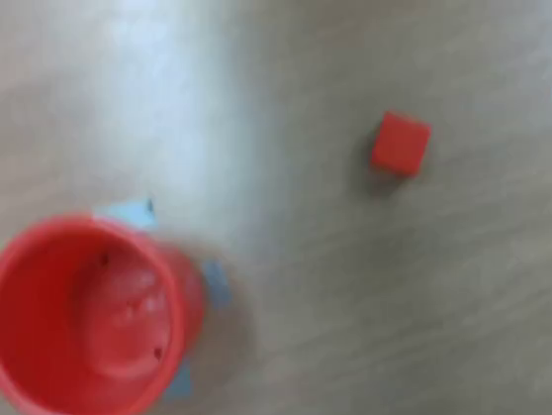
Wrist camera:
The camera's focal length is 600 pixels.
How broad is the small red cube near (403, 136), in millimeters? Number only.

25

